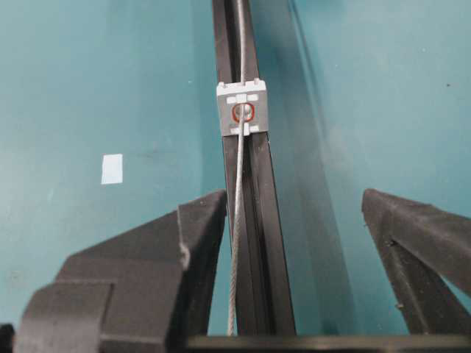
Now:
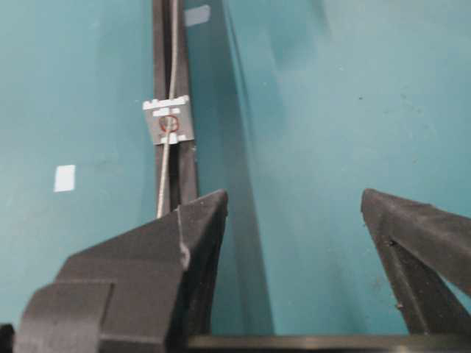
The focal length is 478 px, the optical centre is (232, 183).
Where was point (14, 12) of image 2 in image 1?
out of view
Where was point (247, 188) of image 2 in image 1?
[322, 188]
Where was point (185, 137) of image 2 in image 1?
[259, 127]
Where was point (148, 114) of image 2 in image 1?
[221, 101]
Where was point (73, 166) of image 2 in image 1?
[121, 155]
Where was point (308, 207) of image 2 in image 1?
hidden
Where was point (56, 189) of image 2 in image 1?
[102, 181]
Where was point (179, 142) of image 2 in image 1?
[252, 133]
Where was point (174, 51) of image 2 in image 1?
[240, 26]
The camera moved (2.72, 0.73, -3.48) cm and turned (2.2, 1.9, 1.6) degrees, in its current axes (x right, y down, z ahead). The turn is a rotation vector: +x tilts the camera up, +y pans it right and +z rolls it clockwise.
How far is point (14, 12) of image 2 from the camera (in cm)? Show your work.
Match in image 1: out of view, so can't triangulate
Estimated depth ≈ 36.8 cm
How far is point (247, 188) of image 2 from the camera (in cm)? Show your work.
Match in image 1: (322, 188)
Lens distortion: small
Without the rotation = (322, 188) rotated by (-2.2, -1.9, -1.6) degrees = (306, 204)
Shift in x = 306 - 247 = 59 px
Pixels from centre = 306 - 232 = 74 px
Depth = (focal length * move right - pixels from centre * move ahead) / shift = (478 * 2.72 - 74 * (-3.48)) / 59 = (1300.16 - (-257.52)) / 59 = 1557.68 / 59 = 26.4 cm
